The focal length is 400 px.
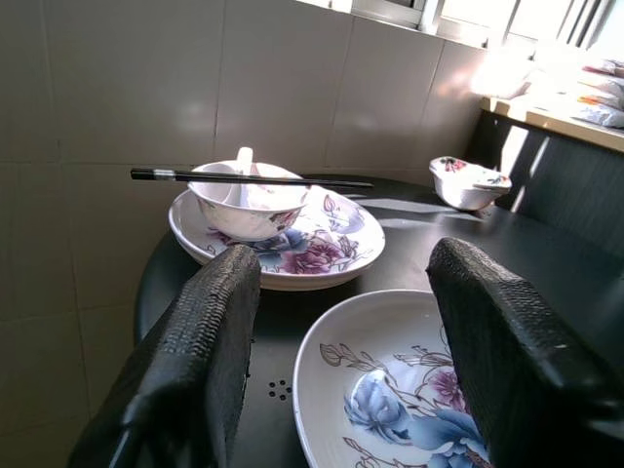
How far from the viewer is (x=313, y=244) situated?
41.4 cm

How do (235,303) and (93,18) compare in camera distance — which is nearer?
(235,303)

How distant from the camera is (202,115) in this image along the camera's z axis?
0.528 m

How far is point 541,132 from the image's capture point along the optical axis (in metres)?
0.694

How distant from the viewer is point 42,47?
413mm

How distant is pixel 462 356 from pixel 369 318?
21.5cm

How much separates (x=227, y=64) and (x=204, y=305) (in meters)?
0.507

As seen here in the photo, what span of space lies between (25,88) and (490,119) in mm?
746

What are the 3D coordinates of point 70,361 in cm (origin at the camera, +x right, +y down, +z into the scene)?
(-38.8, 21.1, 62.9)

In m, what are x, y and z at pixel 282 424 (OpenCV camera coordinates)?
(-0.018, 0.115, 0.231)

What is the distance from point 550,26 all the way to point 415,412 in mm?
969

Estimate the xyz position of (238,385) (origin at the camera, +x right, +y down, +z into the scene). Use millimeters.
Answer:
(-14, 30, 76)

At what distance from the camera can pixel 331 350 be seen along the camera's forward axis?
265 millimetres

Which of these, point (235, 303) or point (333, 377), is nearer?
point (235, 303)

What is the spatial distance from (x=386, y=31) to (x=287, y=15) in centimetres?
17.3

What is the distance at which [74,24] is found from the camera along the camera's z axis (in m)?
0.416

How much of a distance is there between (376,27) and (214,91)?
0.269m

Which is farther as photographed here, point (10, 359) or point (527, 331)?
point (10, 359)

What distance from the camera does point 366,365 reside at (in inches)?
10.70

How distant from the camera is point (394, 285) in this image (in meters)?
0.389

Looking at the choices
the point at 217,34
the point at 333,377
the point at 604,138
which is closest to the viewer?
the point at 333,377

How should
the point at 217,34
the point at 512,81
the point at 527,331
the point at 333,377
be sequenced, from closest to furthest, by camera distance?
the point at 527,331
the point at 333,377
the point at 217,34
the point at 512,81

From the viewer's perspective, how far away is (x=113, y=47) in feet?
1.451
